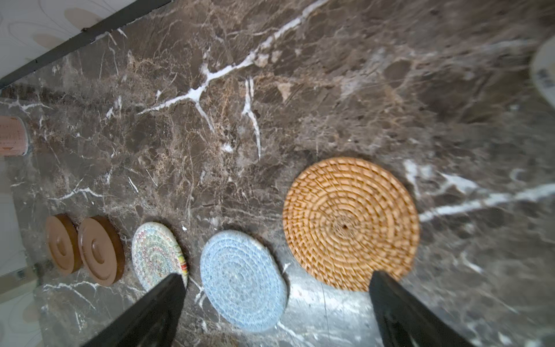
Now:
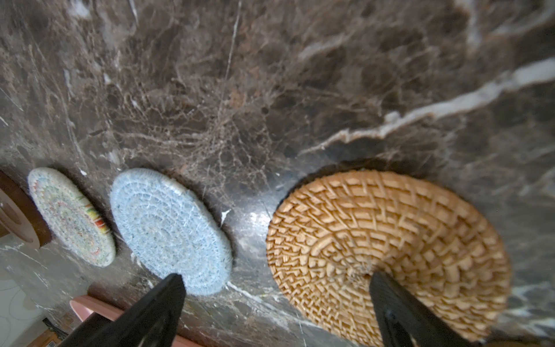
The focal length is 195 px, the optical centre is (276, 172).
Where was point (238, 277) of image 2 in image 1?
[288, 317]
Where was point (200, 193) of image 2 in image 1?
[272, 250]
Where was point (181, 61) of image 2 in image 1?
[279, 179]
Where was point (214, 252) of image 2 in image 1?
[275, 292]
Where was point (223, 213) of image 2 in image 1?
[285, 265]
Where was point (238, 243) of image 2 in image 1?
[292, 288]
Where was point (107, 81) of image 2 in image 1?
[229, 180]
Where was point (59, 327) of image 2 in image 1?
out of view
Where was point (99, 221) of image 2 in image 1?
[184, 265]
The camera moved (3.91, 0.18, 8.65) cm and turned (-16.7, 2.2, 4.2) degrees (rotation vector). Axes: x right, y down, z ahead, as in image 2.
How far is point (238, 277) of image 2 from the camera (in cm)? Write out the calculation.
In image 1: (288, 317)
Lens distortion: small, but non-square pixels can throw off triangulation
Depth by eye ≈ 14.4 cm
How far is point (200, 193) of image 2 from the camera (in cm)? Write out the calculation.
In image 1: (272, 250)
Lens distortion: small
With the camera's turn undone = (272, 250) rotated by (16.7, -2.2, -4.2) degrees = (268, 190)
Shift in x = 268 − 200 = 68 px
Pixels from centre = 268 − 276 = -8 px
Depth = (focal length × move right − pixels from centre × move ahead) / shift = (195 × 3.91 − (-8) × 8.65) / 68 = (762.45 − (-69.2)) / 68 = 831.65 / 68 = 12.2 cm
